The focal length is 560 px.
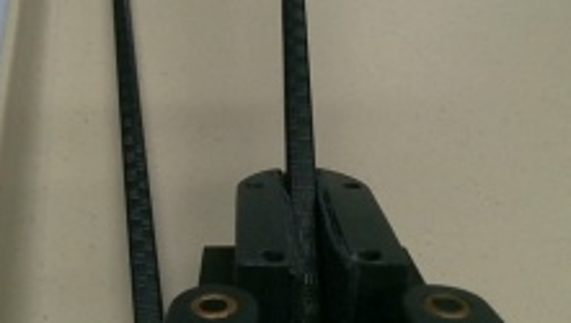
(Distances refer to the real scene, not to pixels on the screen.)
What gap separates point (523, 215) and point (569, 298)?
0.02 meters

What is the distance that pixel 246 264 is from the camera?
0.08 meters

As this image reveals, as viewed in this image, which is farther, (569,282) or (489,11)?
(489,11)

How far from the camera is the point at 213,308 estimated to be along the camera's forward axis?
0.236ft

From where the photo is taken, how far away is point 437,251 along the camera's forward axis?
0.408 ft

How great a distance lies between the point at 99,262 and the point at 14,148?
0.03 metres

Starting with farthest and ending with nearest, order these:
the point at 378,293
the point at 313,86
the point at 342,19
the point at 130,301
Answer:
the point at 342,19 > the point at 313,86 > the point at 130,301 > the point at 378,293

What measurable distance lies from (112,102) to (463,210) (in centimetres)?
8.7

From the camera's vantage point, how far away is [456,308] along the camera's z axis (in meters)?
0.07

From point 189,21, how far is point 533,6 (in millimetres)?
115

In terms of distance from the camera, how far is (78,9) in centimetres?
15.3

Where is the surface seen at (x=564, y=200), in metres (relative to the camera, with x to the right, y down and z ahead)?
(0.067, 0.010, 0.141)

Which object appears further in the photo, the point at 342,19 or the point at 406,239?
the point at 342,19

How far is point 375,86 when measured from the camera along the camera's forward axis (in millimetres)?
155

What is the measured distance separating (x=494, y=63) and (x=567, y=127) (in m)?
0.03

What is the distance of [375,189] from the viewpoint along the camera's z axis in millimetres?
132

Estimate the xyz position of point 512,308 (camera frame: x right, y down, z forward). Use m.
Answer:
(0.047, 0.031, 0.119)

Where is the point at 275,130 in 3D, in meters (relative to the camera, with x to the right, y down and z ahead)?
(-0.003, -0.007, 0.138)

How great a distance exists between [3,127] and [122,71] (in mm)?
38

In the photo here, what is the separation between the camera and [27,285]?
9.9 cm

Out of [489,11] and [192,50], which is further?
[489,11]

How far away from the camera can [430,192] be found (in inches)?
5.30

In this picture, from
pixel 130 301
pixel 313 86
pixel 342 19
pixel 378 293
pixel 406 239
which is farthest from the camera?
pixel 342 19
